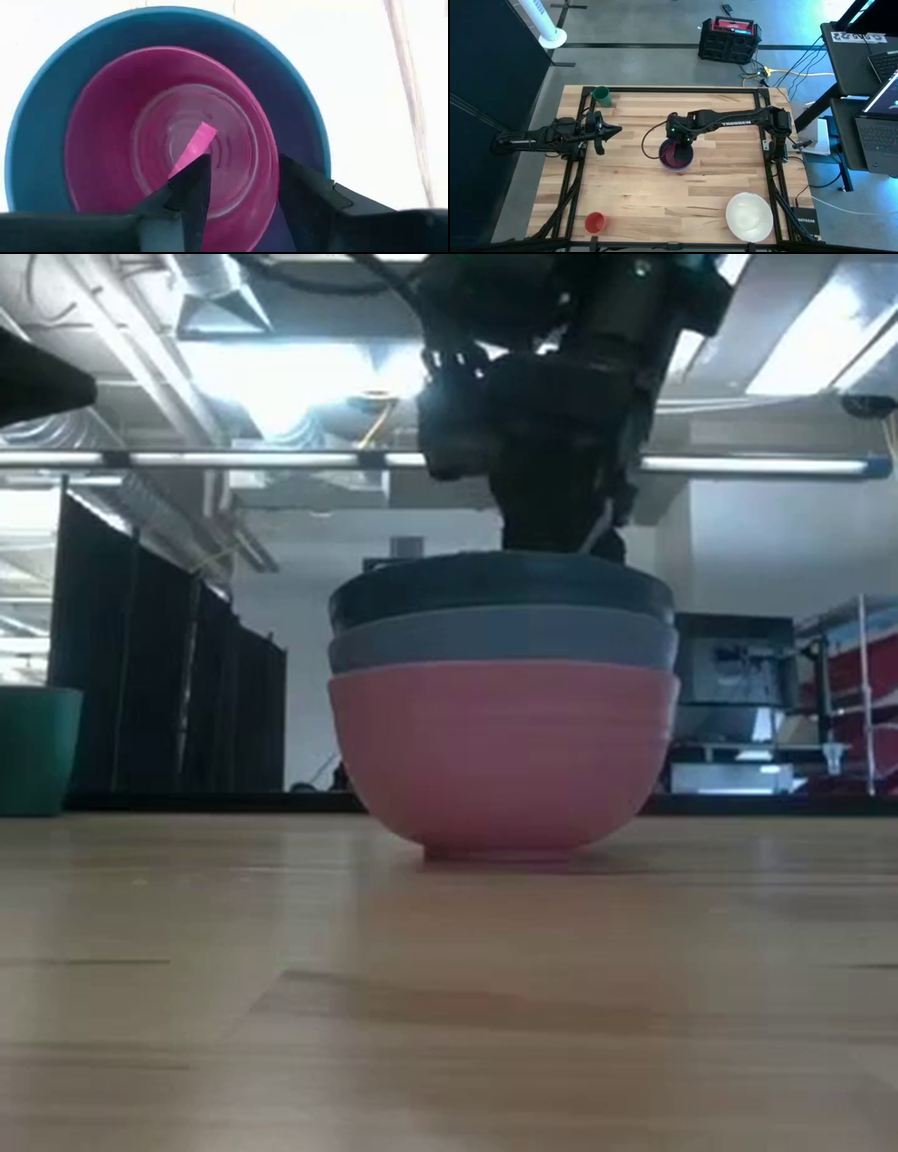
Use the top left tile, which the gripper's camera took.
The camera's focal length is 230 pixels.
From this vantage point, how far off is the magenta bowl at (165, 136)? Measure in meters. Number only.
0.161
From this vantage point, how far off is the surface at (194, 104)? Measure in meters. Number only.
0.156
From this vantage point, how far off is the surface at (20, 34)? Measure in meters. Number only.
0.221
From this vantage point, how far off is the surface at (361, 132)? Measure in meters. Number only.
0.187
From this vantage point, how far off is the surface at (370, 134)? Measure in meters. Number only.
0.186
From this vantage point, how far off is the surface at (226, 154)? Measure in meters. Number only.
0.155
